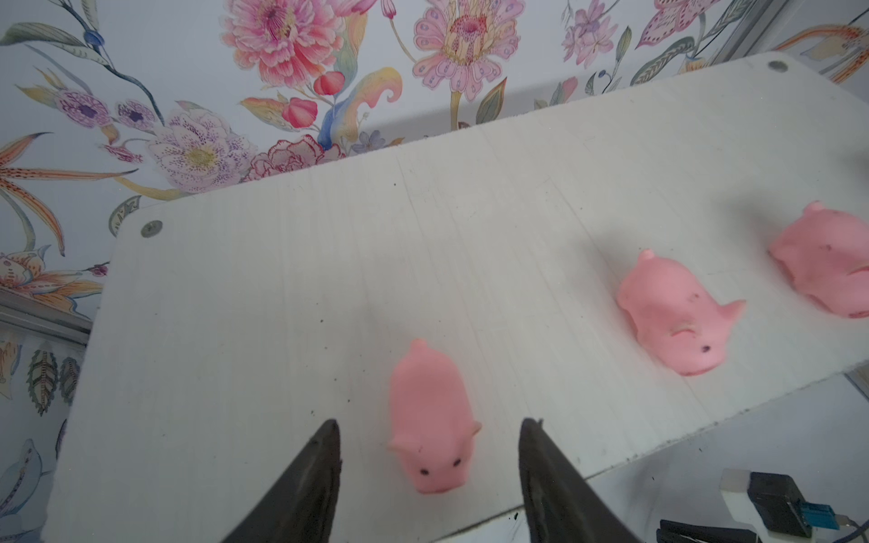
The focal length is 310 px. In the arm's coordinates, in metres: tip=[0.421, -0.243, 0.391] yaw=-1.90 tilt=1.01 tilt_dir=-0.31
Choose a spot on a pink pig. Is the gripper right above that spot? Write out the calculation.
Pink pig: pixel (427, 389)
Where the gripper would land: (428, 442)
Gap right in the image ~ 0.000 m
Gap up in the image ~ 0.016 m
Image right, in the arm's axes = (cos(yaw), sin(yaw)) = (cos(-1.90), sin(-1.90)) = (-0.323, -0.946)
Image up, in the arm's axes = (-sin(yaw), cos(yaw)) = (0.946, -0.323)
Move = gap right * image right + gap up * image up = 0.000 * (-0.323, -0.946) + 0.016 * (0.946, -0.323) = (0.015, -0.005) m
Goal = tip + move = (0.421, -0.243) + (0.015, -0.005) = (0.436, -0.248) m
Length of the move = sqrt(0.015**2 + (-0.005)**2) = 0.016 m
Lined up (within 0.02 m)? 0.016 < 0.02, so yes
